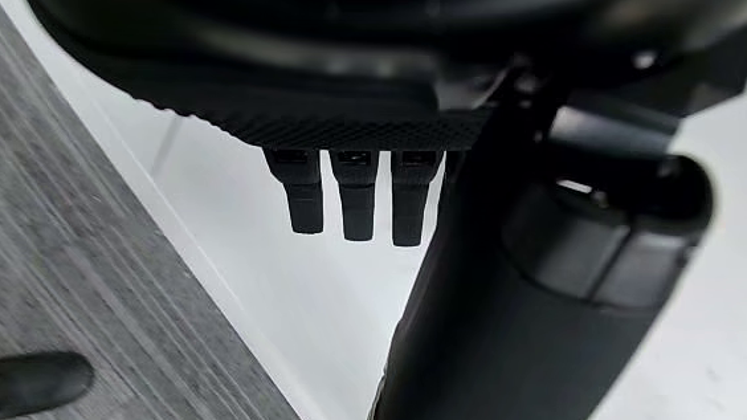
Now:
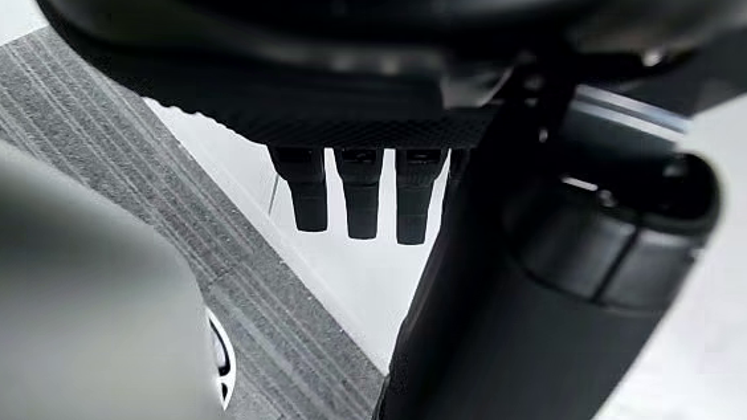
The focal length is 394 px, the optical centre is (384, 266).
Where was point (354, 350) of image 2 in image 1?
[230, 333]
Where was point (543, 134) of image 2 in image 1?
on the gripper
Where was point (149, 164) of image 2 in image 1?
[10, 99]
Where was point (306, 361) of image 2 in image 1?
[173, 340]
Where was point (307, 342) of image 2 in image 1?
[177, 320]
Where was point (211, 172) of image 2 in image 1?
[87, 122]
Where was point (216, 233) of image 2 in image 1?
[83, 189]
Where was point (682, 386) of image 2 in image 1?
hidden
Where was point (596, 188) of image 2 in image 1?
on the gripper
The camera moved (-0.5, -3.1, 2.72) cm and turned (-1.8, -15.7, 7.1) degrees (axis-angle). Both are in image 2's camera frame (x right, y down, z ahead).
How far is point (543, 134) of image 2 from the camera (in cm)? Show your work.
In image 1: it moves with the camera, so can't triangulate
Depth ≈ 4.5 cm
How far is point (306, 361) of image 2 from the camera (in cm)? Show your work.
In image 1: (173, 340)
Lens distortion: small
Corrected for the turn = (173, 340) rotated by (1.8, 15.7, -7.1) degrees = (306, 338)
Parallax in y = 338 - 361 = -23 px
Pixels from centre = 338 - 266 = 72 px
Depth = (focal length * move down - pixels from centre * move ahead) / parallax = (394 * (-3.1) - 72 * 2.72) / (-23) = (-1221.4 - 195.84) / (-23) = -1417.24 / (-23) = 61.6 cm
